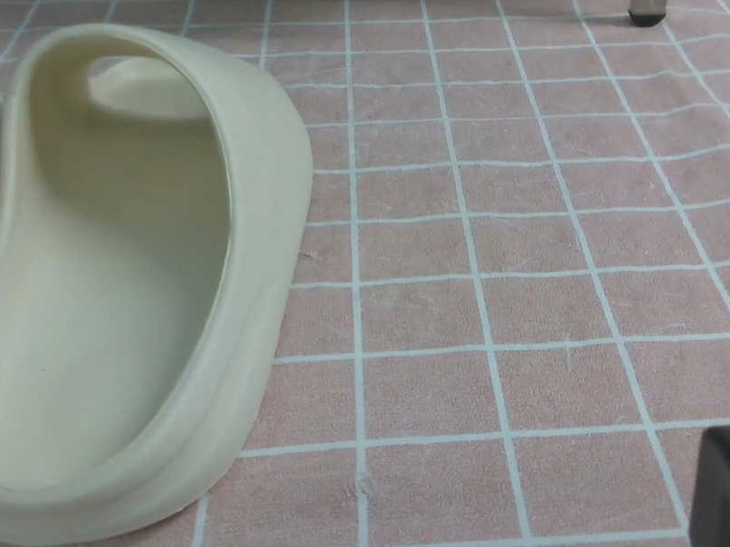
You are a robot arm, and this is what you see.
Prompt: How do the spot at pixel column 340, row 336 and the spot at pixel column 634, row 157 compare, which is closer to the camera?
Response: spot at pixel column 340, row 336

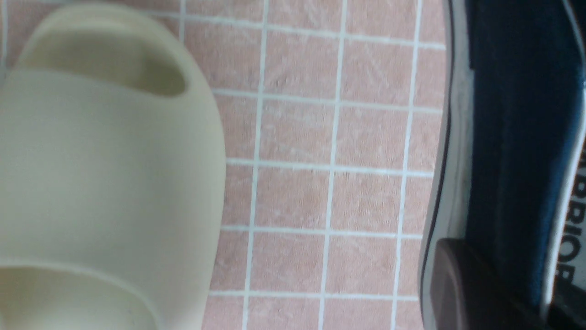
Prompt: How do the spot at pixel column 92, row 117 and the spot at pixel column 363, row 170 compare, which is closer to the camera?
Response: spot at pixel column 92, row 117

